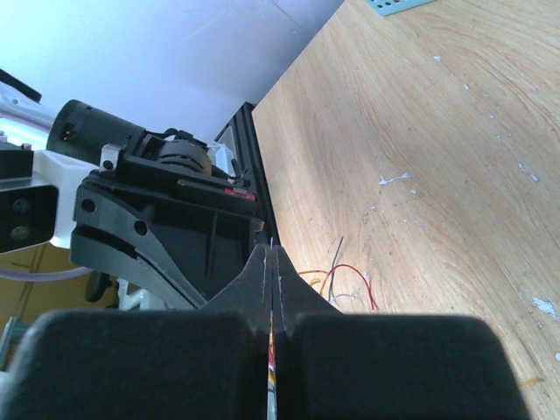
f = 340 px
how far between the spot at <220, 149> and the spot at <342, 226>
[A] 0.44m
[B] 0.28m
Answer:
[A]
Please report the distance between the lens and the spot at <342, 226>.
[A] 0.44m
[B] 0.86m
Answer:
[A]
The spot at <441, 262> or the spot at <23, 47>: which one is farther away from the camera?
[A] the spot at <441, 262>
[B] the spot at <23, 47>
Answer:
[B]
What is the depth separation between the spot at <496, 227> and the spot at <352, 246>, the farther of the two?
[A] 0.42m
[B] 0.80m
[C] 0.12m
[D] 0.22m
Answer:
[C]
